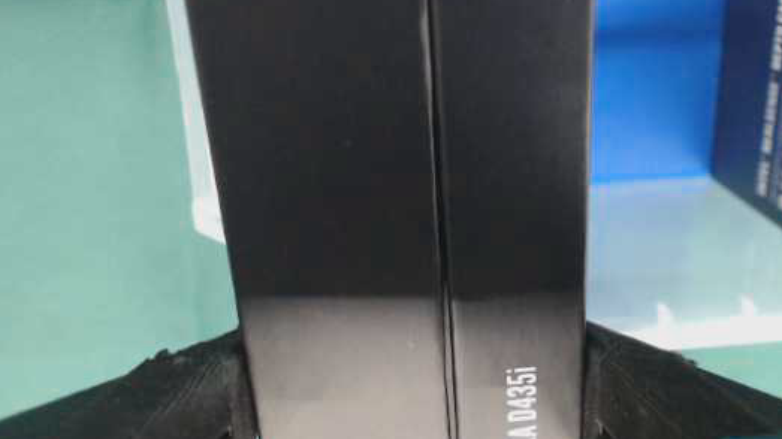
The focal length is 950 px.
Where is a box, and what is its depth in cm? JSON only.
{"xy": [510, 18], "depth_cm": 12.3}
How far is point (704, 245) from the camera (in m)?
0.39
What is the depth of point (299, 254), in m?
0.14
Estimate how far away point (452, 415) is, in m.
0.15
